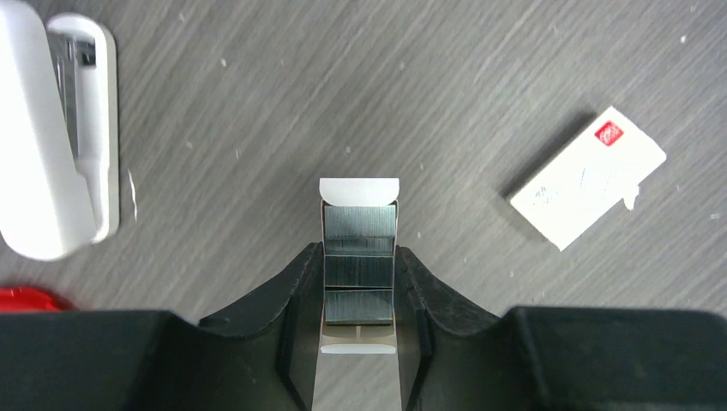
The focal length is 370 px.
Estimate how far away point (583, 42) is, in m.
0.15
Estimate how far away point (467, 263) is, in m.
0.18
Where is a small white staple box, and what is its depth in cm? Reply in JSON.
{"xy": [591, 177], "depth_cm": 14.9}
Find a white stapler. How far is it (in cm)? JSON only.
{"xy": [59, 111], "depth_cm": 14.7}
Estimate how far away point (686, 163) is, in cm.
16.1
